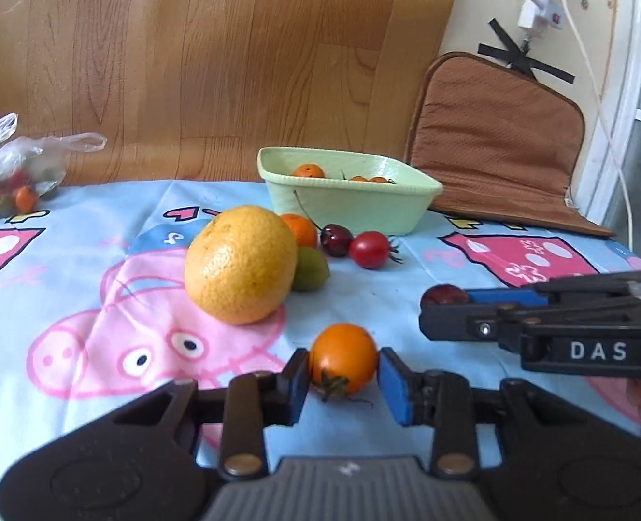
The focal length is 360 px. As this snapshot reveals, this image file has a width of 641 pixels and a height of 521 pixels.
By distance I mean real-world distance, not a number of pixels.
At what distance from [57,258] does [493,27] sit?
2.128ft

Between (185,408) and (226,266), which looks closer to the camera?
(185,408)

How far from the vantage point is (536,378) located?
0.179m

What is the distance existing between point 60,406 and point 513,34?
0.703 metres

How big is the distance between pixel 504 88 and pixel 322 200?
0.411 meters

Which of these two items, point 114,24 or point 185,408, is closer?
point 185,408

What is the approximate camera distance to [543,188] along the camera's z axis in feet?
1.903

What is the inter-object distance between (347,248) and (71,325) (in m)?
0.205

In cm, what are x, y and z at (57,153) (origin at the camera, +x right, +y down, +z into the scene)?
(-34.1, -13.8, 35.6)

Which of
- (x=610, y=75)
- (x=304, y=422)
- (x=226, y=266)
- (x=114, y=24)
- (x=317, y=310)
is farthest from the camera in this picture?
(x=610, y=75)

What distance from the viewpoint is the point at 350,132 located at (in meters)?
0.507

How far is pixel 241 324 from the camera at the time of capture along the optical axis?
199mm

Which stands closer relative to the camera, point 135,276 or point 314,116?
point 135,276

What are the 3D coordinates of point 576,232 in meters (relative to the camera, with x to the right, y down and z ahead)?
(0.388, -0.047, 0.446)

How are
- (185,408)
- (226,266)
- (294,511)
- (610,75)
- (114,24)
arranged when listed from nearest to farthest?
(294,511), (185,408), (226,266), (114,24), (610,75)

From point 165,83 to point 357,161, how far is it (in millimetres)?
286

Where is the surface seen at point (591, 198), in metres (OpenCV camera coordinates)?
(0.562, -0.138, 0.589)

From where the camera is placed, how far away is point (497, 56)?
46.7 cm

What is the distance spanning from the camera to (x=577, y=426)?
5.8cm

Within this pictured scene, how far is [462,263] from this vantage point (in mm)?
300

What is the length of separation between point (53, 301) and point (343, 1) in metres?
0.462

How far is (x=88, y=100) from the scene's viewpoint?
1.323 ft

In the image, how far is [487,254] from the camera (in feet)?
1.064
